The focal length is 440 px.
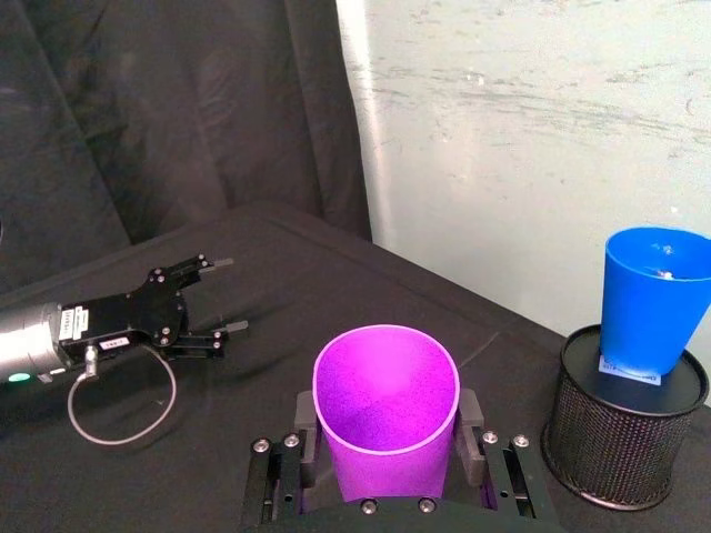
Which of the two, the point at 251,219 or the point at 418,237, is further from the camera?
the point at 418,237

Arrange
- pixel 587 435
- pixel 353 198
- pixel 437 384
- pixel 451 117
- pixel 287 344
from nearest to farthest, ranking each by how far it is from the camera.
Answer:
pixel 437 384
pixel 587 435
pixel 287 344
pixel 451 117
pixel 353 198

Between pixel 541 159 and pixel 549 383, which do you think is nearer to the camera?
pixel 549 383

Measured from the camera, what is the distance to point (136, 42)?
69.0 centimetres

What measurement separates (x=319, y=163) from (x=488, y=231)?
0.37 m

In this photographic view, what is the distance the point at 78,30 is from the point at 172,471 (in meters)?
0.65

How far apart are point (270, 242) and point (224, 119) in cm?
26.4

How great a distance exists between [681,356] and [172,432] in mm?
417

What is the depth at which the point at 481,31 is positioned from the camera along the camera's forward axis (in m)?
0.68

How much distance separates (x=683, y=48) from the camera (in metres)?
0.49

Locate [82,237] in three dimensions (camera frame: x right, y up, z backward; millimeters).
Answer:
(-452, 50, -722)

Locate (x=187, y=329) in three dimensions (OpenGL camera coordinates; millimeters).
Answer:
(-146, -54, -382)

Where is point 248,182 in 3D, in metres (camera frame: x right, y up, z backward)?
(-0.211, 0.168, -0.866)

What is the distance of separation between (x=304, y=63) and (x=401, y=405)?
78.3cm

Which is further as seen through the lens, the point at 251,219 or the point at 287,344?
the point at 251,219

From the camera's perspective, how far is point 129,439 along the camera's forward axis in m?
0.40

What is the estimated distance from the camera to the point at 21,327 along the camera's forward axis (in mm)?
345

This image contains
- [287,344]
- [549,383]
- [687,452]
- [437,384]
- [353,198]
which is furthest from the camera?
[353,198]

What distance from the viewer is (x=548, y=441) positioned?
13.43 inches

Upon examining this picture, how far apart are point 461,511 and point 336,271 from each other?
51.2cm

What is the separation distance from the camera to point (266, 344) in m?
0.50

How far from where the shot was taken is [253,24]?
746 mm

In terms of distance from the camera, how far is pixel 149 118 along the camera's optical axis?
29.21 inches
